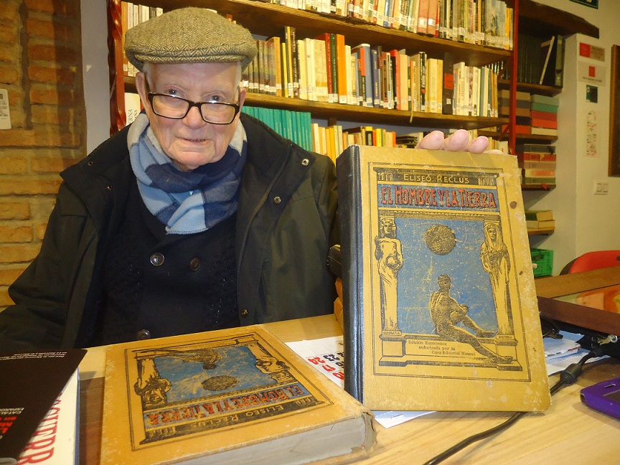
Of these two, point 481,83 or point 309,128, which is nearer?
point 309,128

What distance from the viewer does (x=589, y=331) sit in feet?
2.04

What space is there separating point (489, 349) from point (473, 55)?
2.56 metres

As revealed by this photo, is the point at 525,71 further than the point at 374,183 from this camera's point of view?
Yes

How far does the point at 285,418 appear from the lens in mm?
368

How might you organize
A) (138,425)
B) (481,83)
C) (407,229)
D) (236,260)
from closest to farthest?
(138,425), (407,229), (236,260), (481,83)

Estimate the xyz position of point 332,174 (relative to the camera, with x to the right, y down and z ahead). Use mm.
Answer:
(72, -185, 1277)

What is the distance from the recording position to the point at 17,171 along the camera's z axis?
5.83 ft

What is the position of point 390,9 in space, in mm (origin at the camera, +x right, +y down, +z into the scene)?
(431, -1188, 2152)

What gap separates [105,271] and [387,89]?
5.65 ft

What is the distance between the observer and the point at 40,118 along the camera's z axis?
1808 millimetres

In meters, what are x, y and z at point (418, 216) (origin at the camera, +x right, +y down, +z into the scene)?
(0.14, -0.02, 0.52)

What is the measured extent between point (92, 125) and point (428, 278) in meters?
1.90

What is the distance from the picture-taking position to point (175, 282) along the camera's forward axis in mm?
1079

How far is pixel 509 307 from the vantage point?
50 centimetres

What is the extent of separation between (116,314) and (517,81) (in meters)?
3.13

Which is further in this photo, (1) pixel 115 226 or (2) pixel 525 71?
(2) pixel 525 71

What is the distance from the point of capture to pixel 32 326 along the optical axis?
101 cm

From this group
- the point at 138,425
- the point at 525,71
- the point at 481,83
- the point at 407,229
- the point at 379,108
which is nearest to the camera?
the point at 138,425

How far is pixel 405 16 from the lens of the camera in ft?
7.21

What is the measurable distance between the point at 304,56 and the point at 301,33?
9.5 inches

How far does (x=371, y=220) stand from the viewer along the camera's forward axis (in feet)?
1.64

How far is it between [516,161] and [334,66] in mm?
1634
